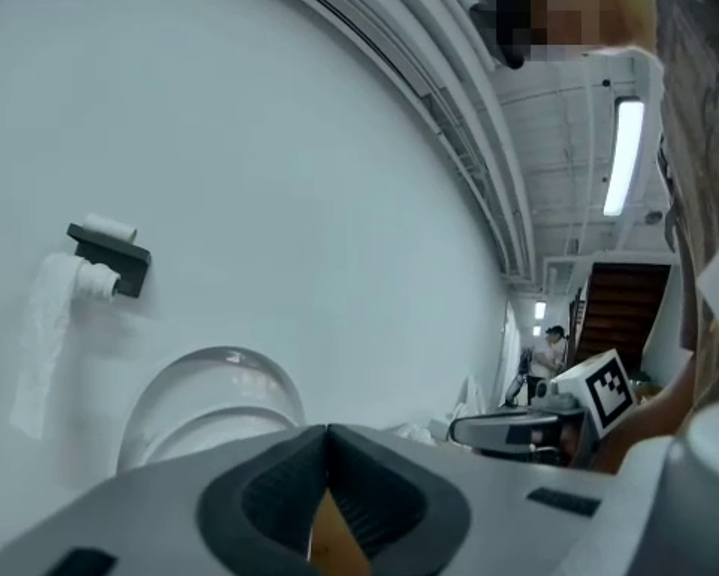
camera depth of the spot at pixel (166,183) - 16 in
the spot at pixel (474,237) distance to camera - 85 in
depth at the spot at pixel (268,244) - 24 in
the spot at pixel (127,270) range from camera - 12 in
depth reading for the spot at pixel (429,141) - 60 in
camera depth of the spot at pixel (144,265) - 13 in
